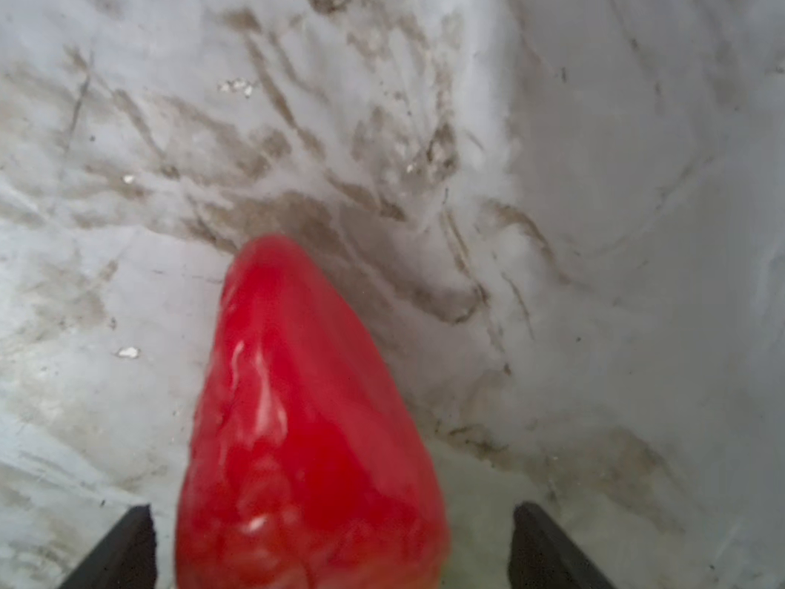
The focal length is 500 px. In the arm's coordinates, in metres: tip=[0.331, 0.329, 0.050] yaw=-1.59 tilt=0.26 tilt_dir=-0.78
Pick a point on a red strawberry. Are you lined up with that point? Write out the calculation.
Red strawberry: at (305, 469)
Where the gripper would land: (330, 530)
Error right in the picture ~ -0.005 m
Error up in the picture ~ 0.019 m
Picture right, in the arm's axes = (cos(yaw), sin(yaw)) = (cos(-1.59), sin(-1.59)) = (-0.019, -1.000)
Picture up, in the arm's axes = (-sin(yaw), cos(yaw)) = (1.000, -0.019)
Move = error right * picture right + error up * picture up = -0.005 * (-0.019, -1.000) + 0.019 * (1.000, -0.019) = (0.019, 0.005) m
Goal = tip + move = (0.331, 0.329) + (0.019, 0.005) = (0.350, 0.334) m
Length of the move = sqrt(0.019**2 + 0.005**2) = 0.01965 m
Lined up (within 0.02 m)? 0.01965 < 0.02, so yes
